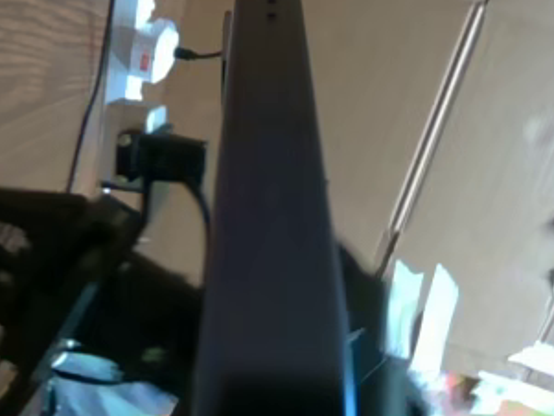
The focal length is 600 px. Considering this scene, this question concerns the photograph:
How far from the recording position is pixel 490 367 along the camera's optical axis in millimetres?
1121

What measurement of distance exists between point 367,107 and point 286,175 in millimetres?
937

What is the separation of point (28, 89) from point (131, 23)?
0.178 m

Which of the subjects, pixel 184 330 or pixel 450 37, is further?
pixel 450 37

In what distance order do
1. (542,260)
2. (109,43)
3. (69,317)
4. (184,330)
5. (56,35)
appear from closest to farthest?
(69,317) → (184,330) → (56,35) → (109,43) → (542,260)

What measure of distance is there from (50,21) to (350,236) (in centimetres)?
72.7

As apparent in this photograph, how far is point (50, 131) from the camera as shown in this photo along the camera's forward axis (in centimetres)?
47.7

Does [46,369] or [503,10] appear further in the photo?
[503,10]

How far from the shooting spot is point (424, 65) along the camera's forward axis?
0.971 m

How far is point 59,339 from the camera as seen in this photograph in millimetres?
263

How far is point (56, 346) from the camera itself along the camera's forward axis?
0.861 feet

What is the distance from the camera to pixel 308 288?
0.210 ft

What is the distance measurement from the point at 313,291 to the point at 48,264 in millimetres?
237

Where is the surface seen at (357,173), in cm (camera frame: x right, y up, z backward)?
(13.3, 5.7, -101.9)

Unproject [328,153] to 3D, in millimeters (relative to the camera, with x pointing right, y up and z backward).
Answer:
(84, 91, -1009)

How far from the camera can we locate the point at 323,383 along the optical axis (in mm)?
57

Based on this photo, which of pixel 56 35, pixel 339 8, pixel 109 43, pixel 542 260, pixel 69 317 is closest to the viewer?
pixel 69 317

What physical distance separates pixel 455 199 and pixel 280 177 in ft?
3.287

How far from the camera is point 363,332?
0.828ft

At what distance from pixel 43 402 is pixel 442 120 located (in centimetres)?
72.8

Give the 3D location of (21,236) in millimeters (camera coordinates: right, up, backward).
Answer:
(-125, -14, -283)

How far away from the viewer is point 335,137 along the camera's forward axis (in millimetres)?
1001

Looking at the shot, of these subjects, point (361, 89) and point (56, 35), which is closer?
point (56, 35)
